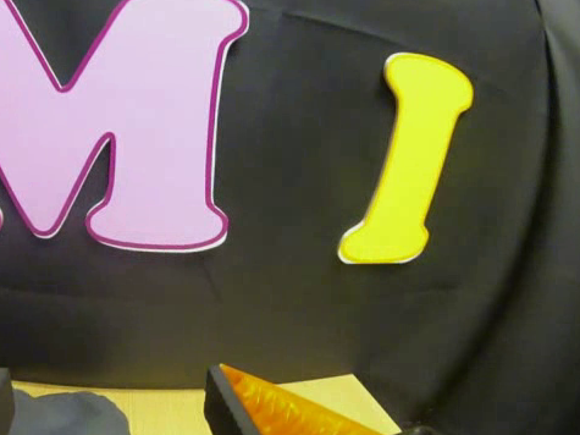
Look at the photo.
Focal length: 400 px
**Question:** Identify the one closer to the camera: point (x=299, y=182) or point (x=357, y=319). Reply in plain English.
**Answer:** Looking at point (x=299, y=182) and point (x=357, y=319), what sits nearer the lens is point (x=299, y=182).

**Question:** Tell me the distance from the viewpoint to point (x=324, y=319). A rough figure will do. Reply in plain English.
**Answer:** The depth of point (x=324, y=319) is 56 cm.

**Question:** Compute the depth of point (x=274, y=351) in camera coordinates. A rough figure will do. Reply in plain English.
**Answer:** Along the camera's viewing axis, point (x=274, y=351) is 57 cm out.

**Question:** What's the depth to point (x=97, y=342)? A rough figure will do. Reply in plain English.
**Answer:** From the lens, point (x=97, y=342) is about 45 cm away.

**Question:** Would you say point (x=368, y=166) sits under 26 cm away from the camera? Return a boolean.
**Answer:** False

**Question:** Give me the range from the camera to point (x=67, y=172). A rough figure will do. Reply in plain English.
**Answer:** Point (x=67, y=172) sits 32 cm from the camera.

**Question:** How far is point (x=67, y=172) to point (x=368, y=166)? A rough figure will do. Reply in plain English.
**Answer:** The real-world distance between point (x=67, y=172) and point (x=368, y=166) is approximately 33 cm.

